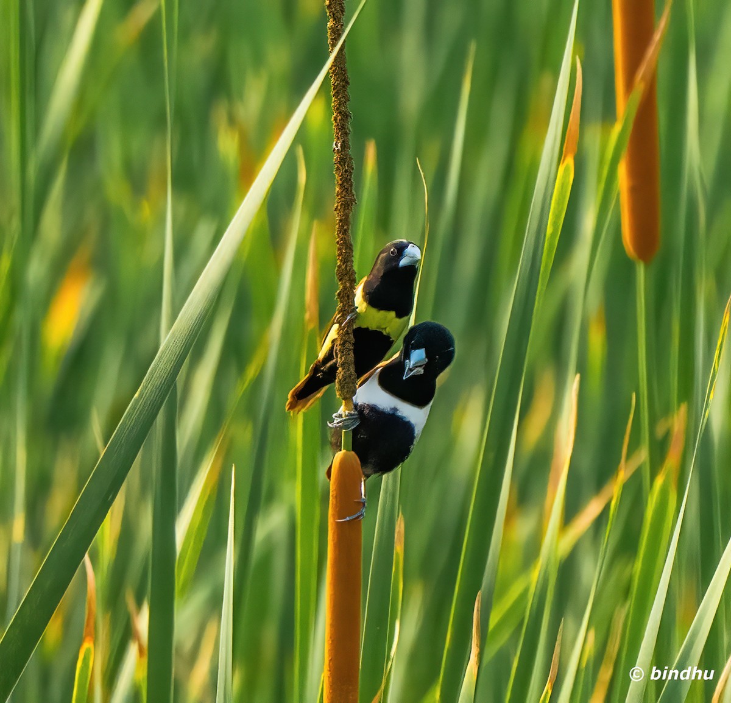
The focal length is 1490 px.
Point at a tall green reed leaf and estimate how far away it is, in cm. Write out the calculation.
Position in the image: (540, 295)
Endpoints: (487, 659), (579, 63)
Size in the image = sqrt((579 - 487)^2 + (659 - 63)^2) = 603 px
True size ≈ 32.5 cm
Distance = focal length * true size / size in the image = 1490 * 32.5 / 603 = 80.3 cm
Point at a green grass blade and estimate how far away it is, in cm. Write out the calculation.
Position in the image: (267, 396)
Endpoints: (237, 641), (300, 151)
Size in the image = sqrt((300 - 237)^2 + (641 - 151)^2) = 494 px
True size ≈ 29.4 cm
Distance = focal length * true size / size in the image = 1490 * 29.4 / 494 = 88.7 cm
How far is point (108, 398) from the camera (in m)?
1.070
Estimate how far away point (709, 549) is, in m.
0.910
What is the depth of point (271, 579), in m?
1.021
